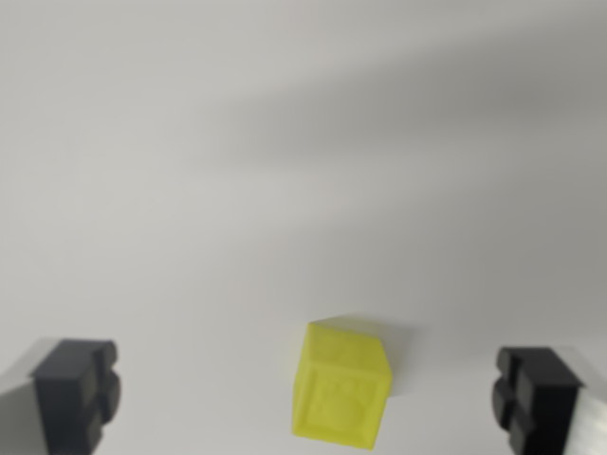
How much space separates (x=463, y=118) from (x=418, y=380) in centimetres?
19.3

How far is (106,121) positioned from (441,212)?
23.0 cm

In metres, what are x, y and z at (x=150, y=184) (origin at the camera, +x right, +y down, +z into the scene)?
(-0.108, -0.030, 0.323)

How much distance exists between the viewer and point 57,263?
33.6 centimetres

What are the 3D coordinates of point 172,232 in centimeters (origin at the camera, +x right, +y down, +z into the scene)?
(-9.6, 0.2, 33.2)

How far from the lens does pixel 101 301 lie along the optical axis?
34.4cm

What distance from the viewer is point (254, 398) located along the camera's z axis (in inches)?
14.36

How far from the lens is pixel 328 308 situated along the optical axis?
34.7 cm

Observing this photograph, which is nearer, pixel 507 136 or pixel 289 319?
pixel 507 136

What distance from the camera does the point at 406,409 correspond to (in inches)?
14.51

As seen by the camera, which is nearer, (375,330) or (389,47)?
(389,47)

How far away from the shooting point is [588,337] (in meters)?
0.356

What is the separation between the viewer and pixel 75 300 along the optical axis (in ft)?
1.126

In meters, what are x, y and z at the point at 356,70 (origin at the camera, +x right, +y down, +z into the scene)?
(0.029, -0.101, 0.306)

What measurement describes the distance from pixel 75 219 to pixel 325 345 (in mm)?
190

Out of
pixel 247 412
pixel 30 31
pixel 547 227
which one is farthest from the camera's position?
pixel 247 412

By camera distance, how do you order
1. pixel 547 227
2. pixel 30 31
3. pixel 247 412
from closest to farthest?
pixel 30 31 < pixel 547 227 < pixel 247 412

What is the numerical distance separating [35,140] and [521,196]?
0.324 metres

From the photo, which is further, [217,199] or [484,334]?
[484,334]

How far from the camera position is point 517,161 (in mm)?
322

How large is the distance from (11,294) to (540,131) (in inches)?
14.90

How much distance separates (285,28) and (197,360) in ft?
0.784

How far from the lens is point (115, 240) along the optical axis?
33.3cm
